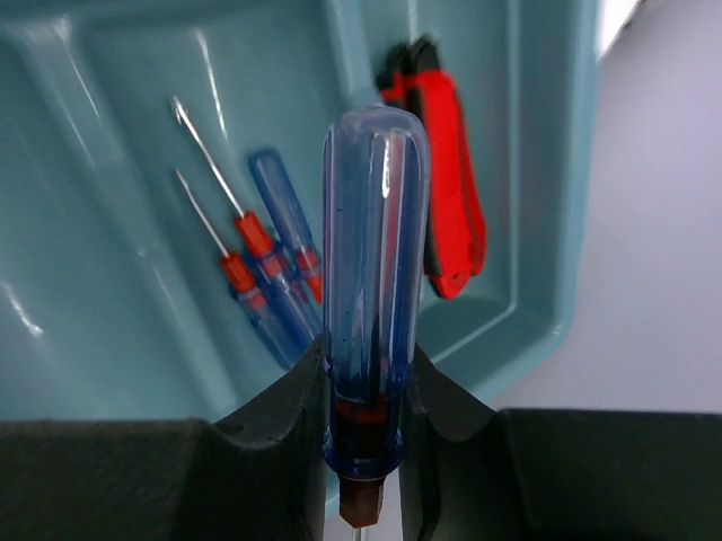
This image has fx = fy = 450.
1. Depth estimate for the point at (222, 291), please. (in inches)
10.3 inches.
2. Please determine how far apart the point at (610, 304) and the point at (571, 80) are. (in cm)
19.1 centimetres.
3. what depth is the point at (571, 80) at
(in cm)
24.8 centimetres.
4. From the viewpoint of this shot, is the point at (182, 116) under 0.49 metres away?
Yes.
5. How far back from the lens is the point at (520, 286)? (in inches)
13.6 inches.
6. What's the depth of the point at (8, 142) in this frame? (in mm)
187 millimetres.
